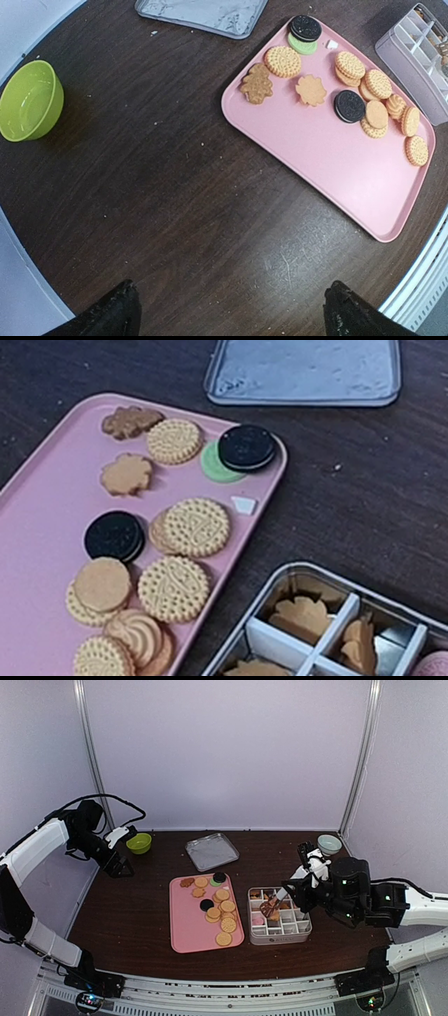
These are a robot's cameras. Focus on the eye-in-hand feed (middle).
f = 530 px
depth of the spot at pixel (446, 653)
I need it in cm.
around 27.3 cm
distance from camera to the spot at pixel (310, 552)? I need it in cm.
around 37.4 cm
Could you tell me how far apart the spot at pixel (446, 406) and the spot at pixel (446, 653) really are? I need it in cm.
around 25.8 cm
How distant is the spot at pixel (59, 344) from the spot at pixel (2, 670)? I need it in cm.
around 40.3 cm
